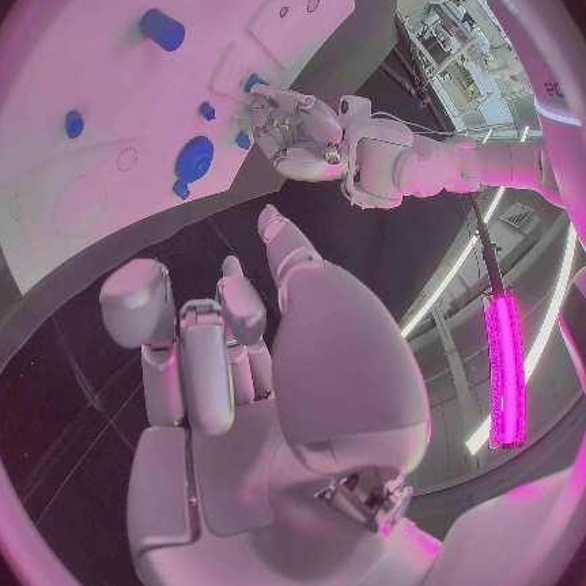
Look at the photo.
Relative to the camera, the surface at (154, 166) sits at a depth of 16.3cm.
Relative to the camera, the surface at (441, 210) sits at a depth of 97.9cm.
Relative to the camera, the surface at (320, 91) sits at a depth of 34.2cm.
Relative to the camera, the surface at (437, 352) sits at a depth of 233.6cm.
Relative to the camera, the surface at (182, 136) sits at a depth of 16.9cm.
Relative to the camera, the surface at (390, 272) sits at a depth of 111.0cm.
